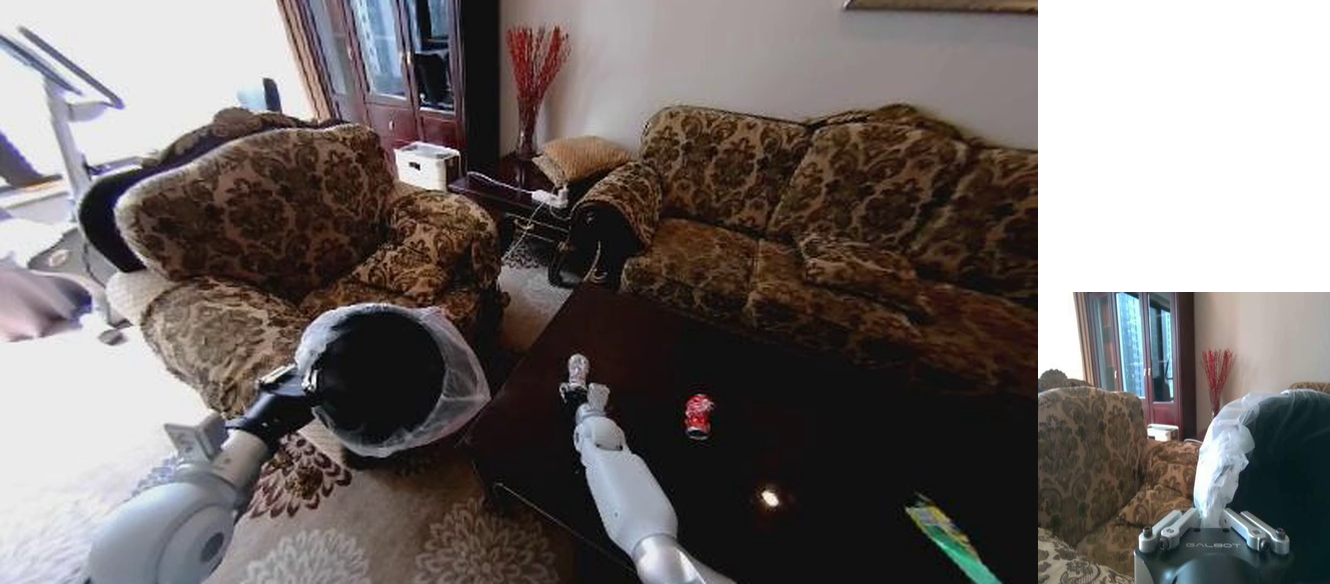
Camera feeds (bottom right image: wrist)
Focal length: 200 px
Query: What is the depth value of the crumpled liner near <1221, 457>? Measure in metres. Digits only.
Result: 0.17
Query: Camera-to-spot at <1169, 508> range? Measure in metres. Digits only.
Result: 1.01
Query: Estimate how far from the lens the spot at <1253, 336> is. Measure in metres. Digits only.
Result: 2.24
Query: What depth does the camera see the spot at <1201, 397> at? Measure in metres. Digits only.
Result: 2.67
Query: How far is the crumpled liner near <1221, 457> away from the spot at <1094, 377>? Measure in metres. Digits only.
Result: 3.21
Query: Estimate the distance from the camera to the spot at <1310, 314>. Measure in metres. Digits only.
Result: 1.95
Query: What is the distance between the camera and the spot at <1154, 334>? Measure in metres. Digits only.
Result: 2.43
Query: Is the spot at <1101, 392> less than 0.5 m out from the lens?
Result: no
